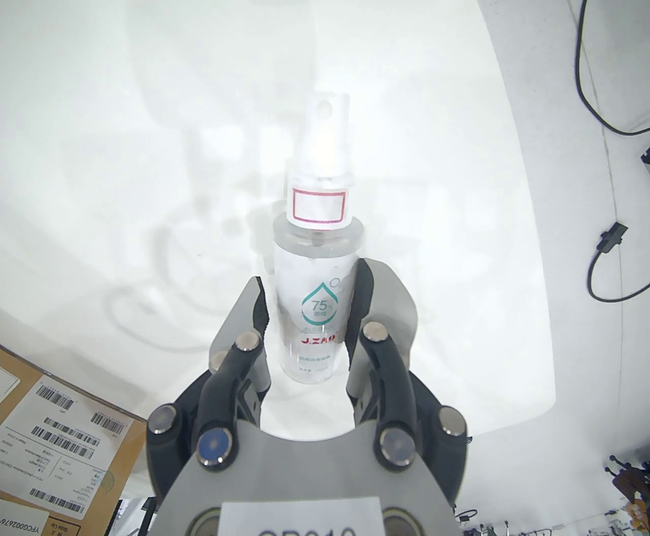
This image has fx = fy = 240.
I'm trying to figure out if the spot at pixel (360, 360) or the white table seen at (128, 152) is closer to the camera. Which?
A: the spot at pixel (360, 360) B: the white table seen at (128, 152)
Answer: A
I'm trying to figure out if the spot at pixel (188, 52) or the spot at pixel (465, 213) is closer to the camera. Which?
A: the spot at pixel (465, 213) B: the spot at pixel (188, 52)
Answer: B
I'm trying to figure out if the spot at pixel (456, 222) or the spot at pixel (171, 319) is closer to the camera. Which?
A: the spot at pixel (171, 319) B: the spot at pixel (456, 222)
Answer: B
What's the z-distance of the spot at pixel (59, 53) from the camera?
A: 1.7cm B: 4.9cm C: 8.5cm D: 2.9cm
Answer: C
